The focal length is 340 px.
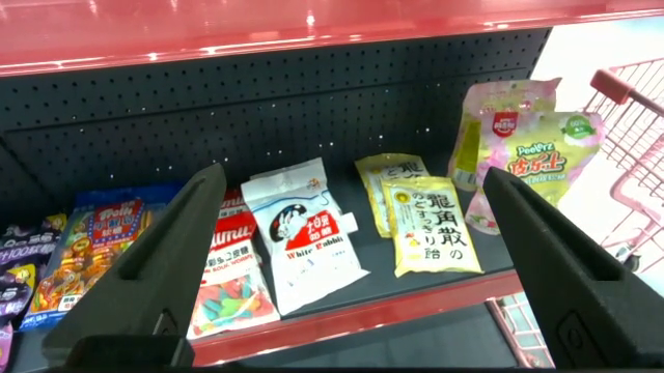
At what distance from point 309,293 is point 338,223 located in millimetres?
117

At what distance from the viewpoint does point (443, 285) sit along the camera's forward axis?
511 millimetres

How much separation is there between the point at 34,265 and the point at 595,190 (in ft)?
3.872

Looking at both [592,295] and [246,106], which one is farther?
[246,106]

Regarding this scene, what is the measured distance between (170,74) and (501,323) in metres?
0.904

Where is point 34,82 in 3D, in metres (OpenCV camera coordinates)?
(-0.412, -0.152, 0.468)

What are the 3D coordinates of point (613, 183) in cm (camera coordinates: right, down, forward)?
(70.9, -2.0, 85.1)

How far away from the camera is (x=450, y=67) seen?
60.6 centimetres

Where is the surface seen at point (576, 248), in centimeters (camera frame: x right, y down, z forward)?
(6.6, 1.5, 9.1)

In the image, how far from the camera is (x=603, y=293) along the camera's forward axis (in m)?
0.075

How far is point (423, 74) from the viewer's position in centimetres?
60.1

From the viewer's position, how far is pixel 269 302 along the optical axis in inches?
18.83

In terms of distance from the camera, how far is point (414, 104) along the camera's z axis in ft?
2.091

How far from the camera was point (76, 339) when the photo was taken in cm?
6.4

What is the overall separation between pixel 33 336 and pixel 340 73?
22.79 inches

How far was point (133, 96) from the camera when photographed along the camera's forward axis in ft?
1.674

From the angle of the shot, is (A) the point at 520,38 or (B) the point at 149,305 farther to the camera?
(A) the point at 520,38

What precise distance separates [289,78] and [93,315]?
524 mm

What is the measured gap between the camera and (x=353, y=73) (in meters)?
0.569

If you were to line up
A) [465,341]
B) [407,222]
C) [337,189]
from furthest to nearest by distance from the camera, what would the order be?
[465,341]
[337,189]
[407,222]

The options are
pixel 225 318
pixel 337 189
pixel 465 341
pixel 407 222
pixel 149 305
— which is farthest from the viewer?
pixel 465 341

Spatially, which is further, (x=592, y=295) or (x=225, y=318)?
(x=225, y=318)

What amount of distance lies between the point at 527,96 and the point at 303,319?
49.1 cm
